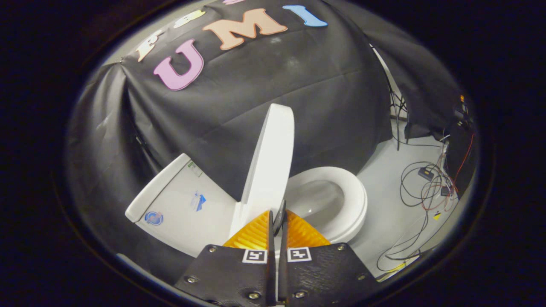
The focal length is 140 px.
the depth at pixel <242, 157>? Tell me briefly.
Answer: 28.2 inches or so.
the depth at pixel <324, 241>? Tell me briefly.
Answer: 3.3 inches or so.
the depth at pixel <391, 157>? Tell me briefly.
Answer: 27.7 inches or so.
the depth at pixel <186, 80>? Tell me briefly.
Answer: 19.0 inches or so.
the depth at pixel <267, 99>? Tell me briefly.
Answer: 23.1 inches or so.
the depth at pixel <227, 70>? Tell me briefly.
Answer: 19.5 inches or so.
